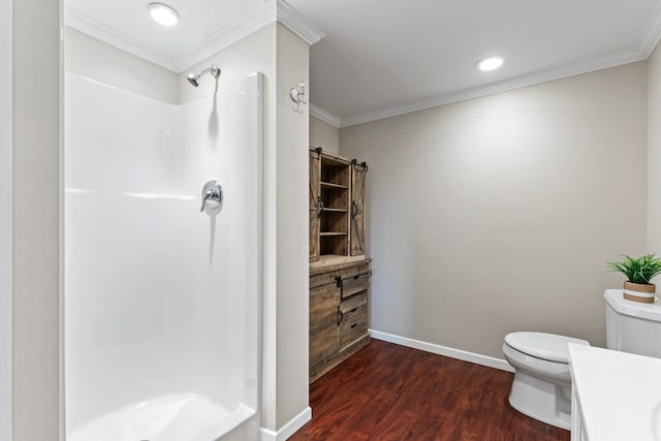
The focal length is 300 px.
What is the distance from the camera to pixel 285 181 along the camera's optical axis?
5.32ft

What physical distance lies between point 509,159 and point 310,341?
2056 millimetres

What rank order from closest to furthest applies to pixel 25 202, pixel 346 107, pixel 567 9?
pixel 25 202 → pixel 567 9 → pixel 346 107

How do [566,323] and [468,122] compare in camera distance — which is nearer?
[566,323]

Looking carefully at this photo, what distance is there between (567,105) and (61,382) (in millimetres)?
2916

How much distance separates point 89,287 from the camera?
1611mm

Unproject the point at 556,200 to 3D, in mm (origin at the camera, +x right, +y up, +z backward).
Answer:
(1634, 142, -2148)

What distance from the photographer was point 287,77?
1627 millimetres

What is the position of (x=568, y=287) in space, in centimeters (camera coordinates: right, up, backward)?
(169, -48, -211)

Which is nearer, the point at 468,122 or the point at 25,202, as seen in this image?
the point at 25,202

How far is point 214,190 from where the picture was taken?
1735 millimetres

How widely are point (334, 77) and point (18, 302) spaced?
2.28 m

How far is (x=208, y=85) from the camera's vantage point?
74.6 inches

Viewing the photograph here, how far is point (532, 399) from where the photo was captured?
5.91ft

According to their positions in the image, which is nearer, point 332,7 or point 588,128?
point 332,7

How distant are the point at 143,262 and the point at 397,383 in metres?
1.91

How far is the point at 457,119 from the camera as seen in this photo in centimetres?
255

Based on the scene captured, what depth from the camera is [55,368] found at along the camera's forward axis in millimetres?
548

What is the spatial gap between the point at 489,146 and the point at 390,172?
0.88 meters

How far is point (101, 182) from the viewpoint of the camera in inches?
65.9

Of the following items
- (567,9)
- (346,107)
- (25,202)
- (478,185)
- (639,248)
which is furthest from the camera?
(346,107)

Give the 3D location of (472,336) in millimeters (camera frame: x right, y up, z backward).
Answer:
(1187, -966, -2479)

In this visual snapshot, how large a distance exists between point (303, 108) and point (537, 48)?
1.55 m
